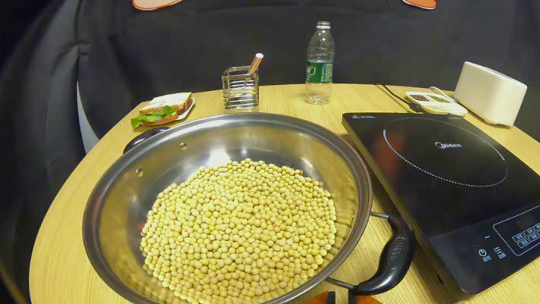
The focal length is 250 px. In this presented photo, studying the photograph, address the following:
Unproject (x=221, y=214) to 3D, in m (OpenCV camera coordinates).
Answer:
(-0.057, 0.076, 0.258)

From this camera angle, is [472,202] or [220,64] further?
[220,64]

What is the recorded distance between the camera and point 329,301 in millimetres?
115

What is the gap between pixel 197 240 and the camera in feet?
0.74

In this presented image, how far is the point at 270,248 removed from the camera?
21.5cm

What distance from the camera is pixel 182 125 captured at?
1.006ft

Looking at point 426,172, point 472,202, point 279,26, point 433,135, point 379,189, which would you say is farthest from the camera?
point 279,26

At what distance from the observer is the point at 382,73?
30.82 inches

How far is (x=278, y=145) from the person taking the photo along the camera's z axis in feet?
1.04

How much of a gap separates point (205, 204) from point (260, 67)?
2.104ft

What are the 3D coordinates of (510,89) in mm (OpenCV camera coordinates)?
(580, -216, 367)

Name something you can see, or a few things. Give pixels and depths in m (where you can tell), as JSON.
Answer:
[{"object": "black induction cooktop", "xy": [461, 191], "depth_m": 0.198}, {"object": "water bottle", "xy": [319, 64]}, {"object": "wide steel pot", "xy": [158, 179], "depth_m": 0.289}, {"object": "plate", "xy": [185, 111], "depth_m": 0.549}, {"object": "wire holder", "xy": [241, 88]}, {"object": "white toaster", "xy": [490, 92], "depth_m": 0.428}]

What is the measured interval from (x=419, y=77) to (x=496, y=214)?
2.707 ft

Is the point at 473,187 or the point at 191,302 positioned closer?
the point at 191,302

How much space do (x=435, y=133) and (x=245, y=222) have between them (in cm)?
31.6

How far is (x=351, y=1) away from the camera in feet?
2.06

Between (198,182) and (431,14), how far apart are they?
0.97 meters

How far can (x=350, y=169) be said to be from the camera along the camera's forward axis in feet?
0.75
